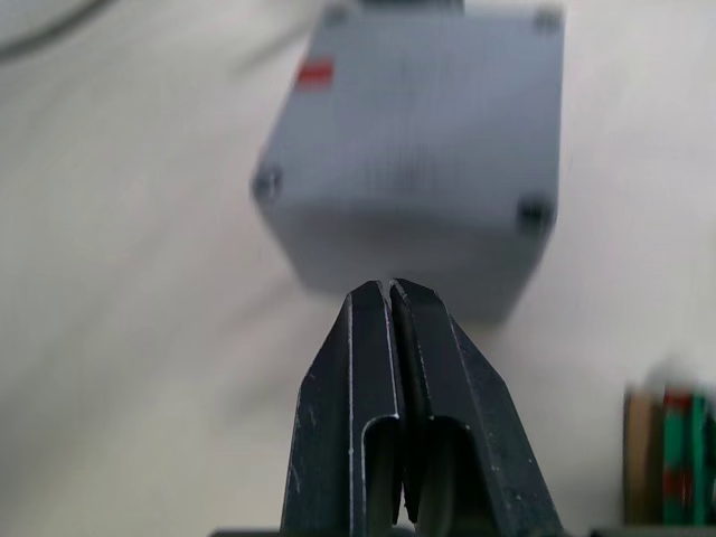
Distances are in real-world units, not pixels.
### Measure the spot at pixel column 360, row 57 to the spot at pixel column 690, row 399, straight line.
13.2 centimetres

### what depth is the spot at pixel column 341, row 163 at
10.6 centimetres

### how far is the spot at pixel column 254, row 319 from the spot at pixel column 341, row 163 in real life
7.3 centimetres

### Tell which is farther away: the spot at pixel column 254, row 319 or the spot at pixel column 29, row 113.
the spot at pixel column 29, row 113

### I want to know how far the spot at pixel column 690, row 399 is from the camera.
11.7 centimetres

